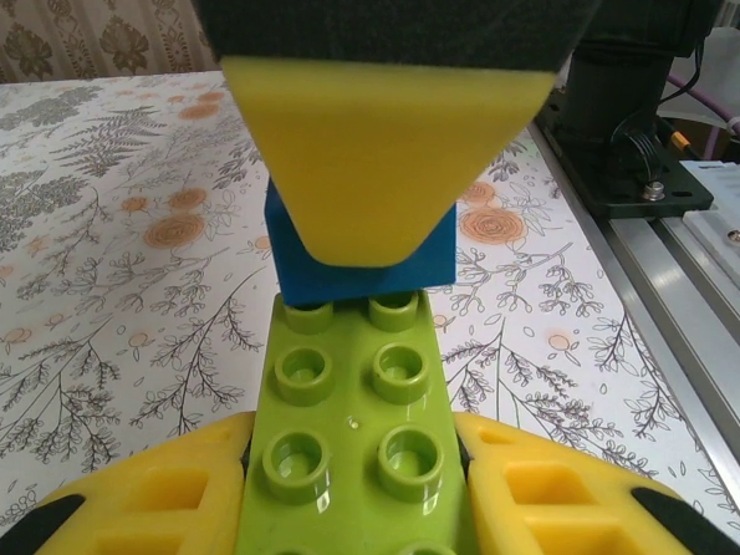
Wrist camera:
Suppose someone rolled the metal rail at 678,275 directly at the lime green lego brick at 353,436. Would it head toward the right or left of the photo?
left
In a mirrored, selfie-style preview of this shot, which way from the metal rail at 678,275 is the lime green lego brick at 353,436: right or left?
right
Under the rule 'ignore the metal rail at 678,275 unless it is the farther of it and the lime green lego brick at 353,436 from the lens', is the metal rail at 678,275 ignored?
no
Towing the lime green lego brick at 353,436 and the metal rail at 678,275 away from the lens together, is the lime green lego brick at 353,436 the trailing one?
yes
